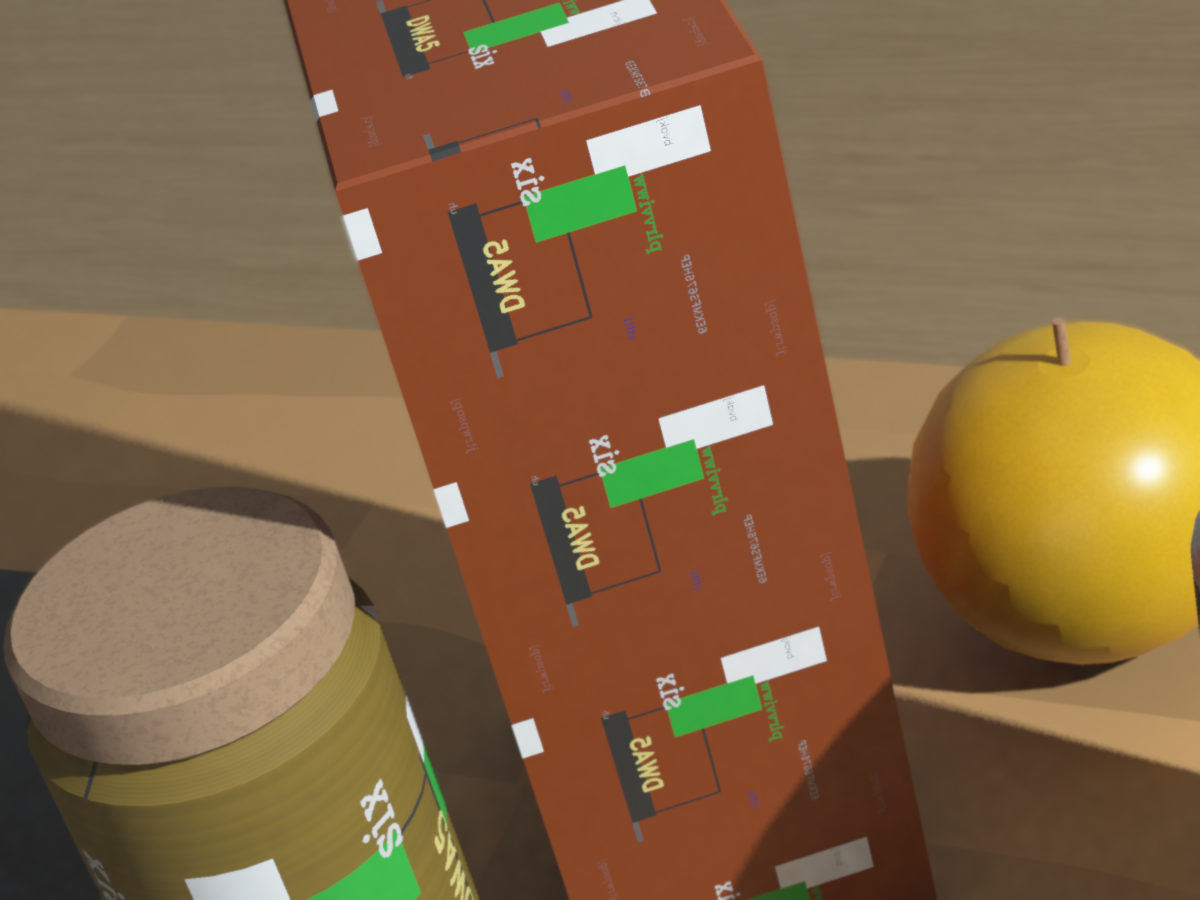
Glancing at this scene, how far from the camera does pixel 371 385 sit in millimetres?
672

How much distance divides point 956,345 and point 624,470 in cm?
184.2

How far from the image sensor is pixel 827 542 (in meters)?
0.42

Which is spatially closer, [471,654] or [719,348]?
[719,348]

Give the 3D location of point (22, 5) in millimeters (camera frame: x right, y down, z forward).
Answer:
(-780, -600, 3345)

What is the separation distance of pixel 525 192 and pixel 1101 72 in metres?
2.27

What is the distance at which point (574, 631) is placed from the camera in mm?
422

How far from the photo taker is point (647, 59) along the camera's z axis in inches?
14.87

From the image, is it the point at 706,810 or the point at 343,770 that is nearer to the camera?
the point at 343,770

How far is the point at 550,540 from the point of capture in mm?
411

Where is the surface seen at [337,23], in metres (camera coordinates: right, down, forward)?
(-0.044, -0.071, 0.414)

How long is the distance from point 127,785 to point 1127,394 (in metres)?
0.21

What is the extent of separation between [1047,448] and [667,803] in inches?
4.13

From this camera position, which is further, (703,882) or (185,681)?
(703,882)

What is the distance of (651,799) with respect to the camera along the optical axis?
0.45 metres

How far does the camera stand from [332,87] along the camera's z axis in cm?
39.5

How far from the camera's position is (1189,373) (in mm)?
495
